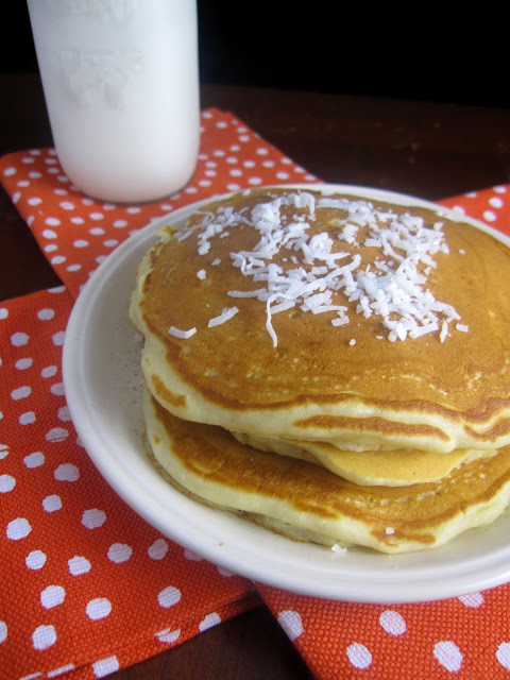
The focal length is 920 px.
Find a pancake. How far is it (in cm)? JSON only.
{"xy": [371, 460], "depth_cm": 28.0}
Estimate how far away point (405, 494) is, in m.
0.286
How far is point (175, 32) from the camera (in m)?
0.411
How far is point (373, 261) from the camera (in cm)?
32.3
